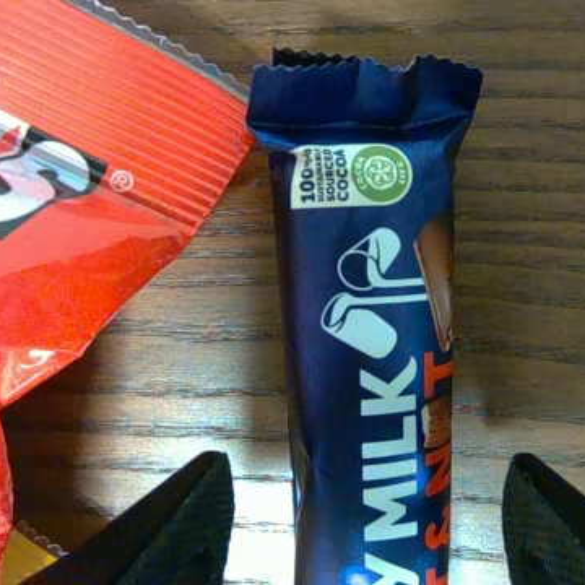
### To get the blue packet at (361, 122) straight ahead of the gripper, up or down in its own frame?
Up.

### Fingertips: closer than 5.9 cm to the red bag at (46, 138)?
No.

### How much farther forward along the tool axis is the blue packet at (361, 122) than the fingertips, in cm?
About 1.3 cm.

